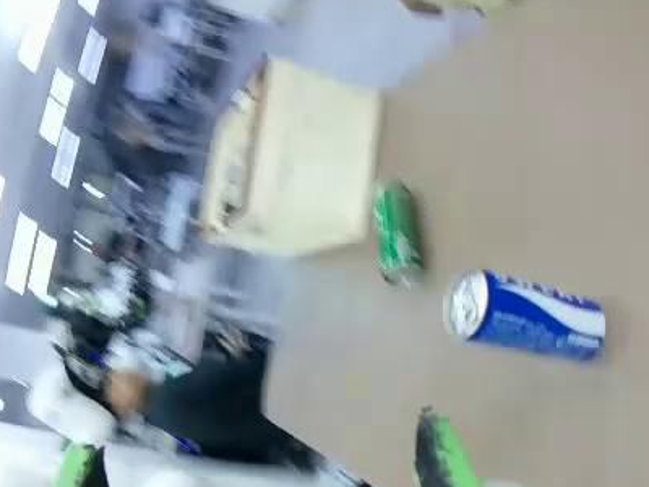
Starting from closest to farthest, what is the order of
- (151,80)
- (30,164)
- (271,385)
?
(271,385)
(30,164)
(151,80)

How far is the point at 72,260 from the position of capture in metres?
4.74

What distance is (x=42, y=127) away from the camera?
185.60 inches

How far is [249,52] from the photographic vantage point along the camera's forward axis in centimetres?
544.2

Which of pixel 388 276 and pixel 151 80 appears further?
pixel 151 80

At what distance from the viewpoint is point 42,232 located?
4.65m

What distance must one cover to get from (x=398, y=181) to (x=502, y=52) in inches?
10.23

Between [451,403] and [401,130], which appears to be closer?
[451,403]

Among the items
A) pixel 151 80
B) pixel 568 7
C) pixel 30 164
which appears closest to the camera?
pixel 568 7

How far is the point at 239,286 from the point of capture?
4.56 metres

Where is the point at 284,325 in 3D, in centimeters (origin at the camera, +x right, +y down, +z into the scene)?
(-8.1, 16.8, 119.0)

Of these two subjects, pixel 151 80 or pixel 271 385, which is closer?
pixel 271 385

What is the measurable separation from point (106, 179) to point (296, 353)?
169.18 inches

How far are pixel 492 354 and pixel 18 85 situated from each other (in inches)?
180.45

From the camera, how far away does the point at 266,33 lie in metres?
5.51

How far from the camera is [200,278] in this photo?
10.013ft

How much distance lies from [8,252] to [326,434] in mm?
4520

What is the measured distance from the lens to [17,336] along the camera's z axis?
441.3cm

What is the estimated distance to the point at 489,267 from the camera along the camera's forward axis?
0.61m

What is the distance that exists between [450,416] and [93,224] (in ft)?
15.57

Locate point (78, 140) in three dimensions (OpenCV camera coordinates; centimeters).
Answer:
(-215.9, -94.1, 482.5)

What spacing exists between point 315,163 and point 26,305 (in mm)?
4490

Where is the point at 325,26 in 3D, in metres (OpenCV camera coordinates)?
(0.028, -1.606, 4.149)
